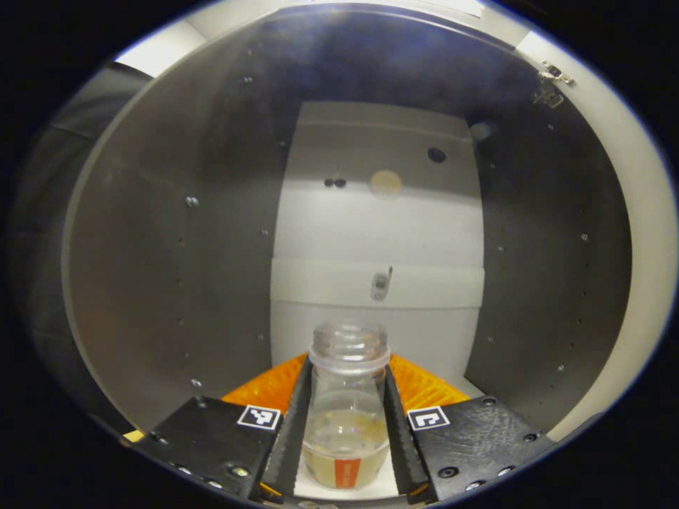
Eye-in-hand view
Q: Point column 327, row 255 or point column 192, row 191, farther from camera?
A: point column 327, row 255
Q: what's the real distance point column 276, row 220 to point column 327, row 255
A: 3.9 inches
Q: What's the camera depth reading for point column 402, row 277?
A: 12.9 inches
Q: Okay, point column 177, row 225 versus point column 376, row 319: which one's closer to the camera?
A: point column 177, row 225
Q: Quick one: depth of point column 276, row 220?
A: 13.1 inches
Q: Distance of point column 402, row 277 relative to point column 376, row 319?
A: 3.2 inches
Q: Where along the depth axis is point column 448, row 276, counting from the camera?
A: 12.9 inches
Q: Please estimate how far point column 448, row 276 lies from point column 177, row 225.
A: 14.0 inches
